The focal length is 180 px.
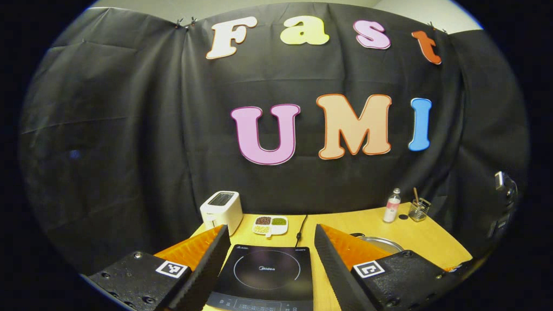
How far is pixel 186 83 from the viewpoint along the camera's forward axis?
73.6cm

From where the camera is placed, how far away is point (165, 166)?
680mm

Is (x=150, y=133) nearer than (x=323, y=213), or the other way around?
(x=150, y=133)

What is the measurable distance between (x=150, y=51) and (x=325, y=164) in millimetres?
1065

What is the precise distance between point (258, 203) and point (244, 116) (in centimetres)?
47.3

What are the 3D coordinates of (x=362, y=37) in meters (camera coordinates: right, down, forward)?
(0.411, -0.628, 0.553)

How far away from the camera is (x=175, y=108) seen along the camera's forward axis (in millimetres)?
728

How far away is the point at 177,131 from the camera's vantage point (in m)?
0.75

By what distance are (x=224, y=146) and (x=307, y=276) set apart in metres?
0.68

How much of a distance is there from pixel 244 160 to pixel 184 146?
0.33m

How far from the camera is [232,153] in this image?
0.78 meters

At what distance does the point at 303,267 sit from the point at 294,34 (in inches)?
40.63

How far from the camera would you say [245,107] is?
720mm

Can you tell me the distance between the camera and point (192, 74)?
72.5 cm

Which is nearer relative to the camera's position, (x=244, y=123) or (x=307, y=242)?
(x=307, y=242)

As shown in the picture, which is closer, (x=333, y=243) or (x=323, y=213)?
(x=333, y=243)

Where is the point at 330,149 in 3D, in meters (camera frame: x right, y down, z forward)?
(0.224, -0.027, 0.693)

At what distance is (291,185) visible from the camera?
769 mm

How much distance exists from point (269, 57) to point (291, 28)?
212 millimetres

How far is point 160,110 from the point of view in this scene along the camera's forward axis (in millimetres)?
656

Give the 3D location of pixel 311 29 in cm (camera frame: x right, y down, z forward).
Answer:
(16.8, -66.5, 59.0)
